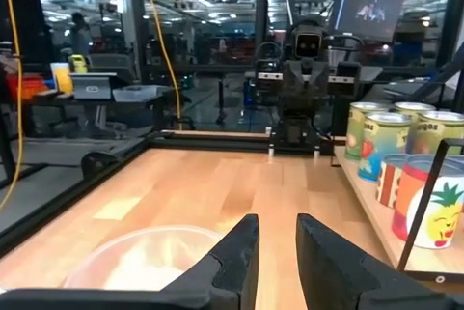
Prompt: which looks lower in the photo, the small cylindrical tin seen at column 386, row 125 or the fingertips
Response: the fingertips

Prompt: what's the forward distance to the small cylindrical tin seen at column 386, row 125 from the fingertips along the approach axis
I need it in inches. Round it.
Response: 14 inches

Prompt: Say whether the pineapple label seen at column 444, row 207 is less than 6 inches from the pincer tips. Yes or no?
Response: no

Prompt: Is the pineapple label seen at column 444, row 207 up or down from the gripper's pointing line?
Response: down

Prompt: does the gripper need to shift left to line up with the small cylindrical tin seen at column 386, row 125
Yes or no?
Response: no

